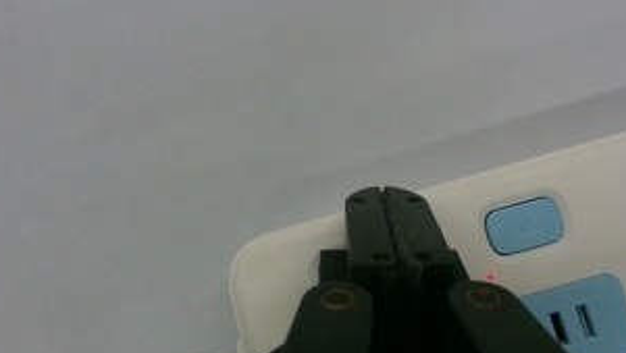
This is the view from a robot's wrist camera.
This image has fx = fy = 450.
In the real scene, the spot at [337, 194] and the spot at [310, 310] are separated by 3.0 inches, point to point.
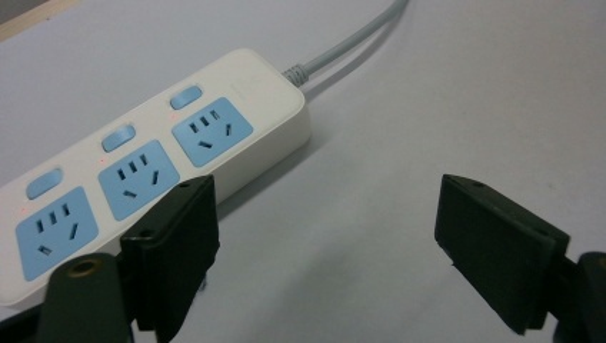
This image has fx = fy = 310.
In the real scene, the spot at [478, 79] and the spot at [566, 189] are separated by 3.2 inches, point to point.
